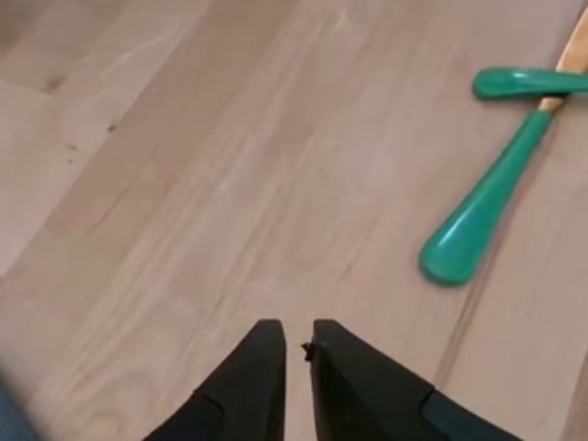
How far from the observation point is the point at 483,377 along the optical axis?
0.743 ft

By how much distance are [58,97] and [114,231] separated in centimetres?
9.8

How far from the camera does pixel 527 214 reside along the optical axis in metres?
0.262

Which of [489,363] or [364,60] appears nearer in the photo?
[489,363]

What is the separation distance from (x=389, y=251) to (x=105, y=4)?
0.760ft

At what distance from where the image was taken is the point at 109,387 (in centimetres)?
22.6

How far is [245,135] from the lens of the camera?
11.39 inches

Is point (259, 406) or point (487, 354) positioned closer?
point (259, 406)

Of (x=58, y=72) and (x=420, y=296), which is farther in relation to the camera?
(x=58, y=72)

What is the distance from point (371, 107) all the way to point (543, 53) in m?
0.094

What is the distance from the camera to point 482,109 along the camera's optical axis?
292mm

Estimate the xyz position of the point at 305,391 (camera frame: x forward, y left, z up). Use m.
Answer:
(0.225, -0.004, -0.068)

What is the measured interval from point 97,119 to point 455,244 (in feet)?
0.630

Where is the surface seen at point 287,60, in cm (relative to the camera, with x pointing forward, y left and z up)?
(31.4, 0.4, 8.6)

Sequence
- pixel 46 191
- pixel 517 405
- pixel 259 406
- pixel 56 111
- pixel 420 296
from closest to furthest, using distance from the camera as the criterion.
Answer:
pixel 259 406, pixel 517 405, pixel 420 296, pixel 46 191, pixel 56 111

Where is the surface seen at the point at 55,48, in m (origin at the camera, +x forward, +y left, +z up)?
(0.327, 0.141, 0.101)

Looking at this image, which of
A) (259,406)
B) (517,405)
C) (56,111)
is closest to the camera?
(259,406)

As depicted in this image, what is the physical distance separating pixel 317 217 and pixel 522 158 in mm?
97

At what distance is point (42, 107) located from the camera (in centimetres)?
30.4

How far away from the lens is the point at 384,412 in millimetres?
69

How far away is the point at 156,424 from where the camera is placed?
0.719 feet

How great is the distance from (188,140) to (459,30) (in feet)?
0.518

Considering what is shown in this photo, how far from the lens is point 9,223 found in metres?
0.268
